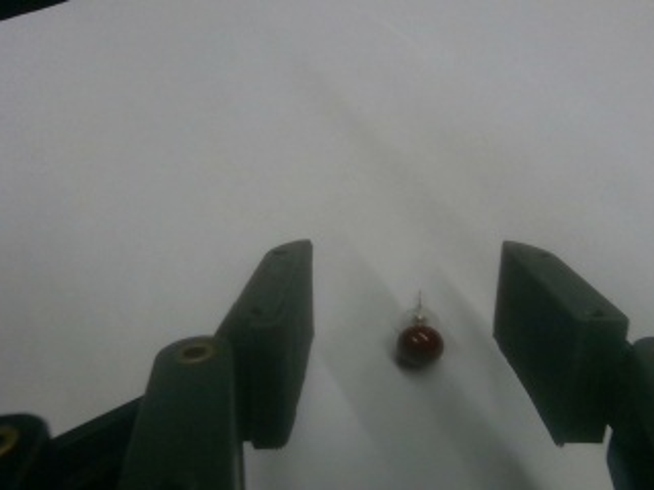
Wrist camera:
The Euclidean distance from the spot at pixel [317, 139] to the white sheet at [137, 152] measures 6 centimeters.
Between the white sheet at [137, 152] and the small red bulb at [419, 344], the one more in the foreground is the small red bulb.
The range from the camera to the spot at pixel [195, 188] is 15 centimeters.
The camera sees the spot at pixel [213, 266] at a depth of 13 centimeters.
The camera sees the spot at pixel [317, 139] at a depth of 16 centimeters.
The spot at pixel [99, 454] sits 6 centimeters from the camera.
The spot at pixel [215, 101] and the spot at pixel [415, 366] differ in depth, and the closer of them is the spot at pixel [415, 366].
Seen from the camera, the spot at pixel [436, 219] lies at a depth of 14 centimeters.
